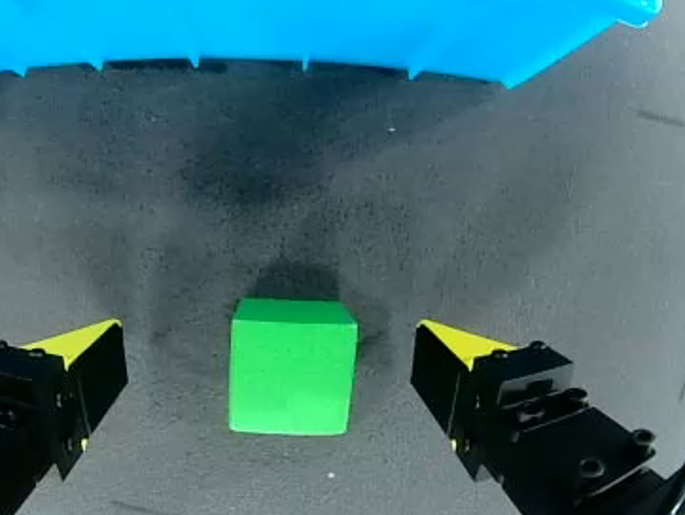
**Question:** Range to the green cube at [290, 362]?
A: 4.3 cm
B: 9.0 cm
**Answer:** B

**Question:** hey which is further back, point [305, 436] or point [326, 417]
A: point [326, 417]
B: point [305, 436]
**Answer:** B

**Question:** Which is nearer in depth, point [383, 65] or point [341, 339]?
A: point [383, 65]
B: point [341, 339]
**Answer:** B

**Question:** Depth to point [523, 14], please.
A: 4.1 cm
B: 7.3 cm
**Answer:** B

**Question:** Distance from camera to point [203, 0]: does it exceed 10 cm?
A: Yes
B: No
**Answer:** B

**Question:** Quick one: depth of point [521, 358]?
A: 8.2 cm
B: 15.7 cm
**Answer:** A

**Question:** If you stretched a string from point [521, 358] straight to the green cube at [290, 362], how long would it be?
A: 5.2 cm
B: 10.4 cm
C: 2.6 cm
D: 20.6 cm
**Answer:** A

